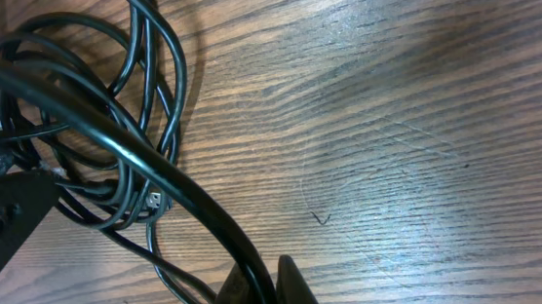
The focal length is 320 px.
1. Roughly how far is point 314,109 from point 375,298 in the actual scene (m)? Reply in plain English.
0.105 metres
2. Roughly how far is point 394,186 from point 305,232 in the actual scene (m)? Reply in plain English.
0.051 metres
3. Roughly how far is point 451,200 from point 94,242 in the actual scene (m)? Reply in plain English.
0.232 metres
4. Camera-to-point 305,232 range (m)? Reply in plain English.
Point 305,232 sits about 0.159 metres away.
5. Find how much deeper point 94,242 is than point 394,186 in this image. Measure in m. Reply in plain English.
0.098 metres, approximately.
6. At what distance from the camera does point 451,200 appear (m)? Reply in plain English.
It's roughly 0.126 metres from the lens.
